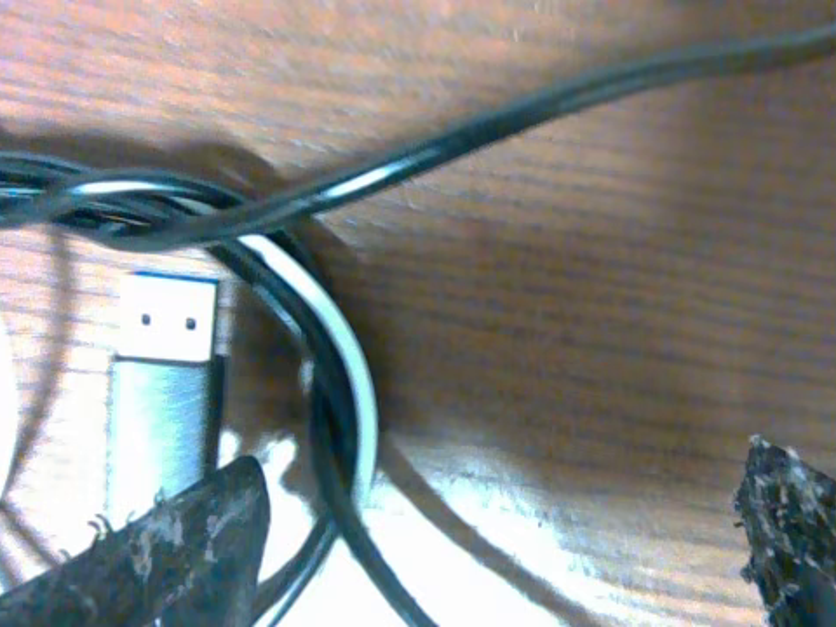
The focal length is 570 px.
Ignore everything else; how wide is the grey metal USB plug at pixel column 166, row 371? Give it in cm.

2cm.

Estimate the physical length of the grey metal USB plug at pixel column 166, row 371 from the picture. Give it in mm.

41mm.

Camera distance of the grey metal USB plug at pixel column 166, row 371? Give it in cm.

10cm.

